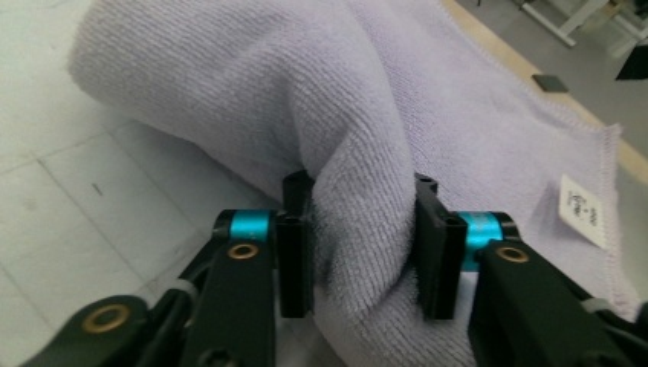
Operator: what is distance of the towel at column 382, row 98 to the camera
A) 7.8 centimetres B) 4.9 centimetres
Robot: A
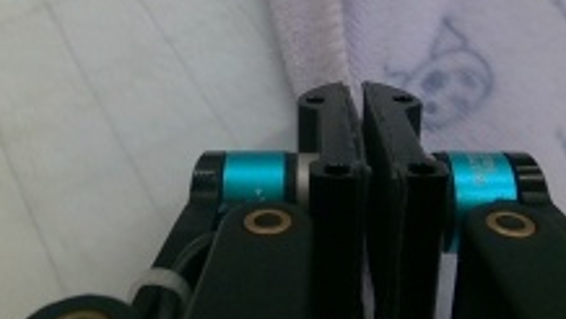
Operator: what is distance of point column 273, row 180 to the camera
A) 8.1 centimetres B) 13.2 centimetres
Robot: A
